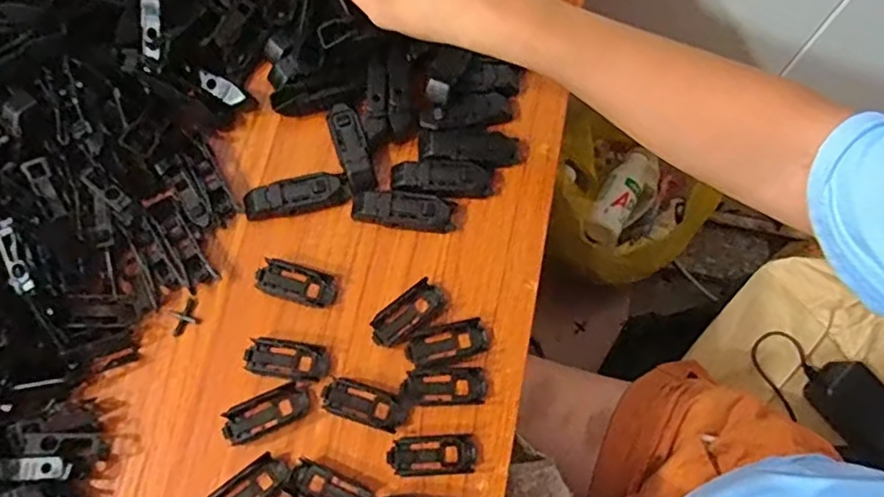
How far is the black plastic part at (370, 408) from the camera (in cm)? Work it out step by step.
Edges: (323, 390), (406, 418)
True size ≈ 5.2 cm
Size in pixels = sqrt((406 - 323)^2 + (418 - 390)^2) = 88 px
Focal length ≈ 630 px
Depth = focal length * true size / size in pixels = 630 * 5.2 / 88 = 37.2 cm
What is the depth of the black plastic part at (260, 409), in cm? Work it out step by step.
Edges: (223, 432), (310, 393)
True size ≈ 5.6 cm
Size in pixels = sqrt((310 - 223)^2 + (432 - 393)^2) = 95 px
Depth = focal length * true size / size in pixels = 630 * 5.6 / 95 = 37.1 cm
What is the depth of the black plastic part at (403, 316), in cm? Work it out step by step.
Edges: (373, 341), (441, 288)
True size ≈ 5.3 cm
Size in pixels = sqrt((441 - 373)^2 + (341 - 288)^2) = 86 px
Depth = focal length * true size / size in pixels = 630 * 5.3 / 86 = 38.8 cm
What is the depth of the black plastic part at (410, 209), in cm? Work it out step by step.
Edges: (352, 204), (452, 217)
True size ≈ 6.5 cm
Size in pixels = sqrt((452 - 352)^2 + (217 - 204)^2) = 101 px
Depth = focal length * true size / size in pixels = 630 * 6.5 / 101 = 40.5 cm
